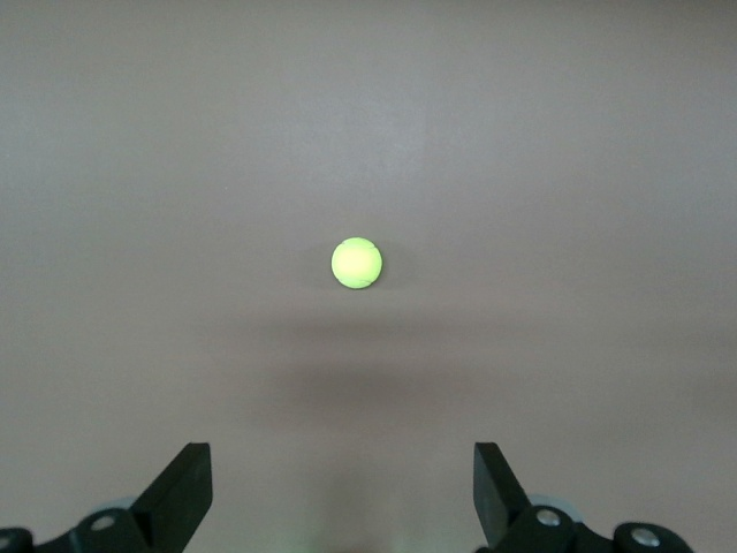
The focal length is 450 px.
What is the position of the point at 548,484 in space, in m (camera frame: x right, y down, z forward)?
(0.263, 0.302, 0.660)

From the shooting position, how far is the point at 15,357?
0.659 meters

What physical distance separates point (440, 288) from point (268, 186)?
0.898ft

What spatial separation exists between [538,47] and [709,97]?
23.0cm

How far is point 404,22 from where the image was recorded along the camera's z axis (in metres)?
0.567

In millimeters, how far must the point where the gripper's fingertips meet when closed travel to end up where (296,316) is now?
480

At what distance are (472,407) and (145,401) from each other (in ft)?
1.589

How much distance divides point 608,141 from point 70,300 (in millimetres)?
778

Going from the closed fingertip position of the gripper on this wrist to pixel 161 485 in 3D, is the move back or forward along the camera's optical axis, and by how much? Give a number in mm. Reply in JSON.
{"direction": "back", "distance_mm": 44}

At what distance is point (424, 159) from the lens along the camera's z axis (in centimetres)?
59.3

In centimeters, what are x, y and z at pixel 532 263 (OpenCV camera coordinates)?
(22.0, -2.5, 61.0)

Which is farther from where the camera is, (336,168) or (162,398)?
(162,398)

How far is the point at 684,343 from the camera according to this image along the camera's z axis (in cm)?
62.0

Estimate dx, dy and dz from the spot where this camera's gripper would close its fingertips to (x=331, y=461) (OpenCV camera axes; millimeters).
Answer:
(-51, 207, 503)

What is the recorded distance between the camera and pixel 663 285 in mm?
608

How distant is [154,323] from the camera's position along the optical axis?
64.3cm

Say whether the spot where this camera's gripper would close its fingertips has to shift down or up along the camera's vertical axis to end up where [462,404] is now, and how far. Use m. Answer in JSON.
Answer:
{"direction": "down", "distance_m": 0.117}

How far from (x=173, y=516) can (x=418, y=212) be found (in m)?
0.521

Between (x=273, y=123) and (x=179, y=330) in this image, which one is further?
(x=179, y=330)

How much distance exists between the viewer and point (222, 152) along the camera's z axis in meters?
0.601

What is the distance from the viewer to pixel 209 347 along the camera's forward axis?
64.5cm

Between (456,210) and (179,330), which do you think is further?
(179,330)

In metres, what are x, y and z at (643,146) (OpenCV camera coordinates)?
(0.356, -0.177, 0.580)

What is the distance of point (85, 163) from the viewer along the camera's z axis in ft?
1.999

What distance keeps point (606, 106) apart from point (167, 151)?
1.918ft
